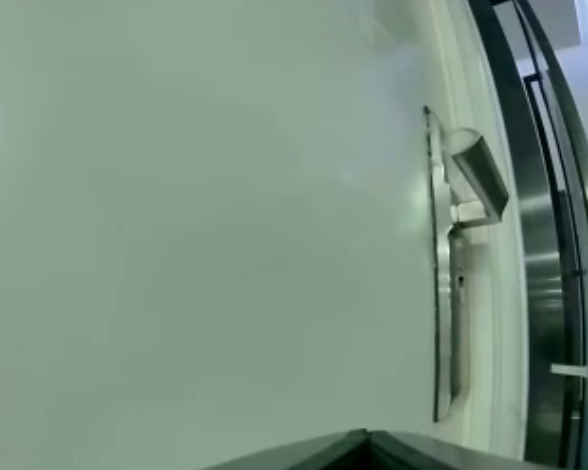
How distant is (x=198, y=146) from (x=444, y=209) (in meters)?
0.227

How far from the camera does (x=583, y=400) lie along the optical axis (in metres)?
0.304

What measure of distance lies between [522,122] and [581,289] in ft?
1.344

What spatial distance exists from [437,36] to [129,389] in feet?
1.915

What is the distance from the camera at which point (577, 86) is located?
2335mm

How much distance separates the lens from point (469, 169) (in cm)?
17.0

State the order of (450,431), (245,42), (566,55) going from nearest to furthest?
(245,42) < (450,431) < (566,55)

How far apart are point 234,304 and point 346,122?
13.9 cm

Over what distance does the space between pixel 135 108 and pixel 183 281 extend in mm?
66

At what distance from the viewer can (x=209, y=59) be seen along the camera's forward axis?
0.420ft

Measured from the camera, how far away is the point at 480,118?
344 mm

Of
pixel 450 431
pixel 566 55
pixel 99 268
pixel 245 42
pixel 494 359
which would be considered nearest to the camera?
pixel 99 268

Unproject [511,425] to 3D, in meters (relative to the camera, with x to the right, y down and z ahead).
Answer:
(0.256, 0.228, 0.230)

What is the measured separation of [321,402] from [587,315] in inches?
23.04

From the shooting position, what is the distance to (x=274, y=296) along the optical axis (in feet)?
0.414

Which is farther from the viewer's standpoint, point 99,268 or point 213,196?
point 213,196

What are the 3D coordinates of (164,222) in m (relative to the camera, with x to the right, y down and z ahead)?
(-0.047, -0.005, 0.104)

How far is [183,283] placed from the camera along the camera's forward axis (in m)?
0.103

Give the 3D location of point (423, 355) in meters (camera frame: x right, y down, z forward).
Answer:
(0.103, 0.097, 0.200)

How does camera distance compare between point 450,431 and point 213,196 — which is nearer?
point 213,196

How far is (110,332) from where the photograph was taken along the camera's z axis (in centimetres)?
8.4

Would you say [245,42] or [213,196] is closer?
[213,196]

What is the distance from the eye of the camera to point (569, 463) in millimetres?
272
